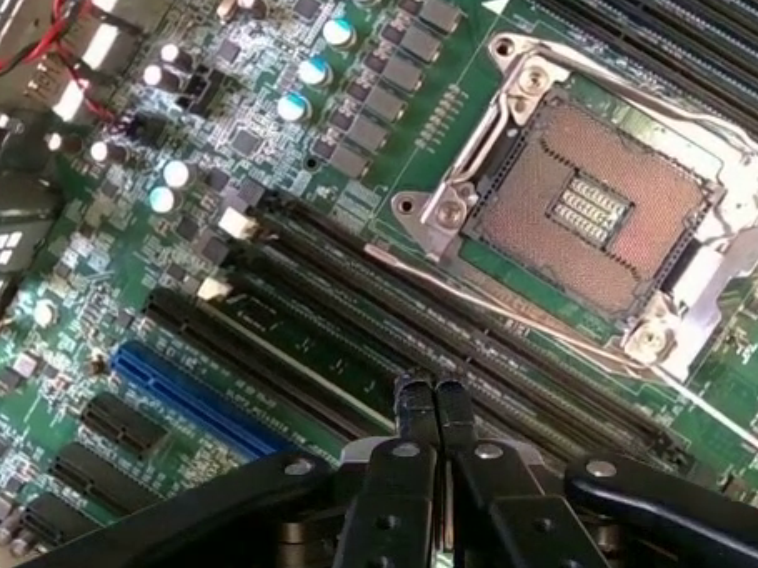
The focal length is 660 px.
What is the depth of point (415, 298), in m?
0.200
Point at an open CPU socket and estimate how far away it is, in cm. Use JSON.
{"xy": [585, 210], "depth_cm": 19.6}
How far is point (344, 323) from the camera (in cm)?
20.1
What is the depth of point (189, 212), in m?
0.209
